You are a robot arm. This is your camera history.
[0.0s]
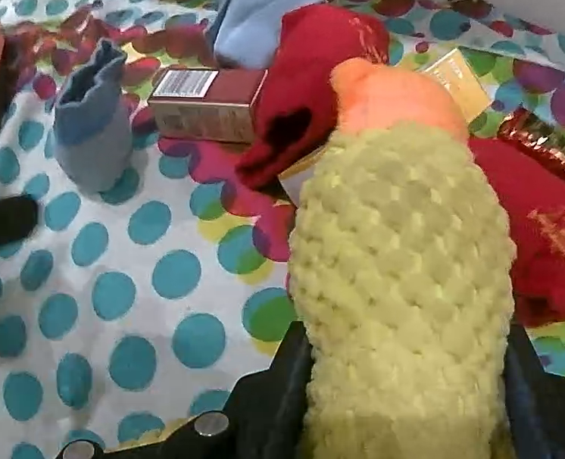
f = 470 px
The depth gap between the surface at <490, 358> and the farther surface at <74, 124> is 11.2 cm.
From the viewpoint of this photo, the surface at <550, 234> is 13.7 cm away.
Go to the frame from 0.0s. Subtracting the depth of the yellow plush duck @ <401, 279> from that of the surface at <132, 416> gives 9.3 cm.
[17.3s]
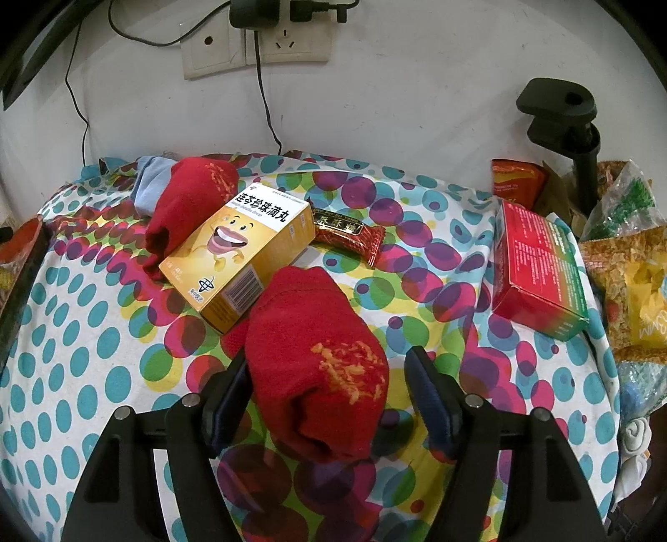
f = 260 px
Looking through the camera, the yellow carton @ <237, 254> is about 12.6 cm away.
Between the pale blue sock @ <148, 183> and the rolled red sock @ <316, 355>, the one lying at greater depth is the pale blue sock.
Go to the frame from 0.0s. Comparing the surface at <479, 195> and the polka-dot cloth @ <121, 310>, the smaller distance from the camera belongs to the surface at <479, 195>.
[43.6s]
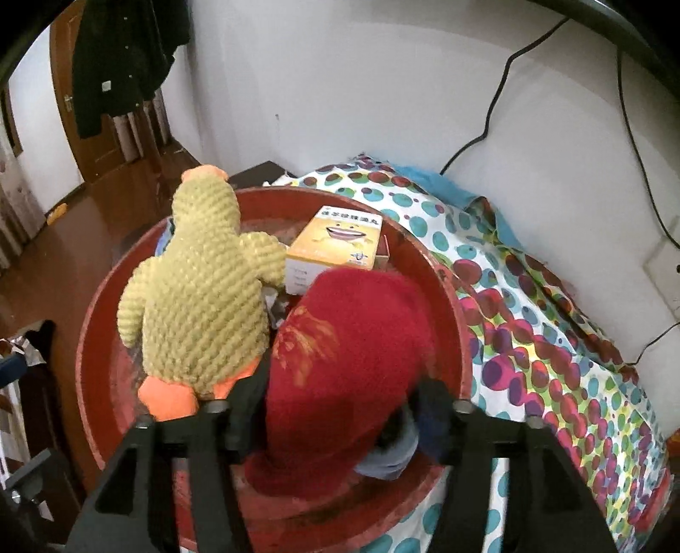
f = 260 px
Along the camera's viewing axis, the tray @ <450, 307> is 19.0 cm out.
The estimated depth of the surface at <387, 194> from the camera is 29.0 cm.
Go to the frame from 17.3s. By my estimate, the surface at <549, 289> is 12.2 cm from the camera.
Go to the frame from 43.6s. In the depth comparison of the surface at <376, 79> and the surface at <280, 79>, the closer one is the surface at <376, 79>.
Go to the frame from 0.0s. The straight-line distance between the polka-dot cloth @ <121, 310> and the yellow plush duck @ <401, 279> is 15.9 cm.
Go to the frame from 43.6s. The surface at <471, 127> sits 25.2 cm from the camera.
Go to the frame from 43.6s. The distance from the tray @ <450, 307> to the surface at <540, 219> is 20.0 cm.
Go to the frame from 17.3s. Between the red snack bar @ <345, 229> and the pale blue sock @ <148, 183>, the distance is 19.0 cm.
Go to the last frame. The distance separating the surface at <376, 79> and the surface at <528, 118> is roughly 23.2 cm.
